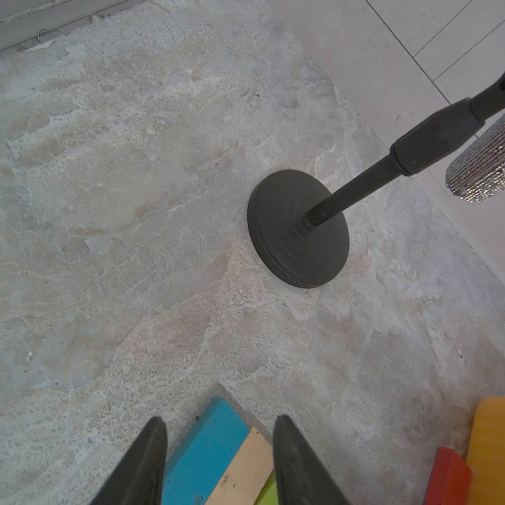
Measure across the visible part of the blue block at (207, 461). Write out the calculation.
Physical span ~ 3.2 cm
Edge pixels: (180, 444), (223, 472)
Span in pixels = sqrt((223 - 180)**2 + (472 - 444)**2) = 51 px
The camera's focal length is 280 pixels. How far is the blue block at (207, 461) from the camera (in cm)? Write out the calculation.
Depth = focal length * physical span / span in pixels = 280 * 3.2 / 51 = 17.6 cm
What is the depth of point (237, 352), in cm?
21.9
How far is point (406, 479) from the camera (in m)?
0.25
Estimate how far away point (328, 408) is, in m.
0.24
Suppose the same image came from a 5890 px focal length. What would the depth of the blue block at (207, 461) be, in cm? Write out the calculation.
Depth = focal length * physical span / span in pixels = 5890 * 3.2 / 51 = 369.6 cm
